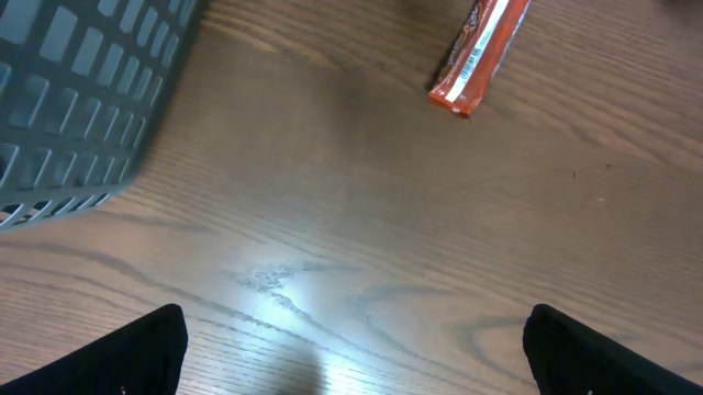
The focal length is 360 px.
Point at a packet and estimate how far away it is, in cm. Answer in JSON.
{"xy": [494, 21], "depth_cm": 32.3}
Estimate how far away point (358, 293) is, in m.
0.354
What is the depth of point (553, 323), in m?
0.082
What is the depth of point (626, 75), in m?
0.366
